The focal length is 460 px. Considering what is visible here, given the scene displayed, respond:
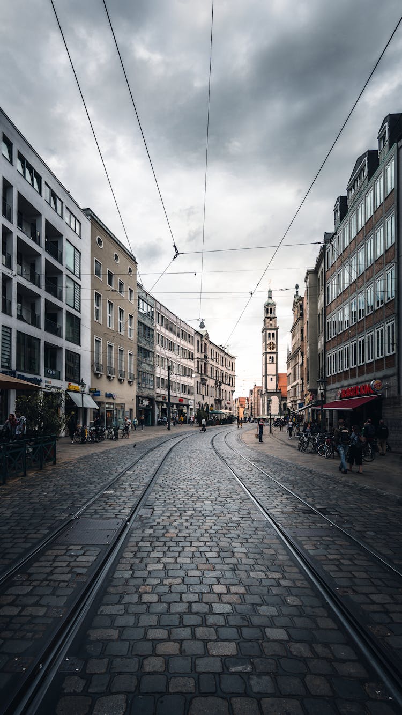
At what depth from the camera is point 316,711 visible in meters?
2.76

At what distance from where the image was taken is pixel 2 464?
11.6 meters

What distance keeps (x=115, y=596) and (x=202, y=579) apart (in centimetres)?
94

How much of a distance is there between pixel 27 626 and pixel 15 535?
9.75 feet

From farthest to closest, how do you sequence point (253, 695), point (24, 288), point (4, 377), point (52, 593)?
1. point (24, 288)
2. point (4, 377)
3. point (52, 593)
4. point (253, 695)

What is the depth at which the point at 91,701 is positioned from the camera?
9.30 feet

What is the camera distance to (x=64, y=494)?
9.81m

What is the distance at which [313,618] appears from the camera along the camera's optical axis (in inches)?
157

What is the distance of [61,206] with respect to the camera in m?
34.1

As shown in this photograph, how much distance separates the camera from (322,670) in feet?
10.4

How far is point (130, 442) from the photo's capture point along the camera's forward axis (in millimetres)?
27438

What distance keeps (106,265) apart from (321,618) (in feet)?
138

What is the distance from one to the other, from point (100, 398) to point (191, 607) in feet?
127

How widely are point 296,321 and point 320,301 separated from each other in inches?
985

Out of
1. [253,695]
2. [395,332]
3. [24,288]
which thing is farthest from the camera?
[24,288]

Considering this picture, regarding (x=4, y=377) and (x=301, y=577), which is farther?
(x=4, y=377)

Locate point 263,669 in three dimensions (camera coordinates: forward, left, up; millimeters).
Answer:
(3160, -436, -2158)

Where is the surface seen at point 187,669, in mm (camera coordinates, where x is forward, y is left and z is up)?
(3146, 94, -2145)

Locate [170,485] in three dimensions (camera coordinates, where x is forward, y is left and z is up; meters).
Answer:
(10.97, 0.73, -3.08)

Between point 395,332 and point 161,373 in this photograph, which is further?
point 161,373

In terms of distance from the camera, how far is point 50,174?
3203 centimetres

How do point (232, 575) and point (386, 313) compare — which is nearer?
point (232, 575)

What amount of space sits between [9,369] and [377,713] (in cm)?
2583
